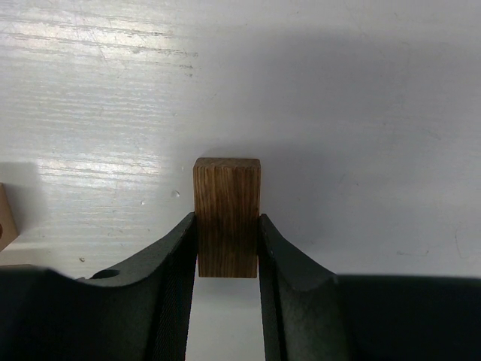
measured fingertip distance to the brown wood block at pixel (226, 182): 3 centimetres
